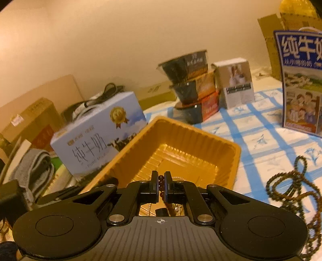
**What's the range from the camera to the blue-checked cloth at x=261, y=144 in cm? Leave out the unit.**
33.0

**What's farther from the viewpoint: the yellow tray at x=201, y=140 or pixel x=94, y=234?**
yellow tray at x=201, y=140

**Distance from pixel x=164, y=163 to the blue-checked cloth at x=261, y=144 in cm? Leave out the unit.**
25.9

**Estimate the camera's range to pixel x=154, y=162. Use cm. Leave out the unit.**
35.1

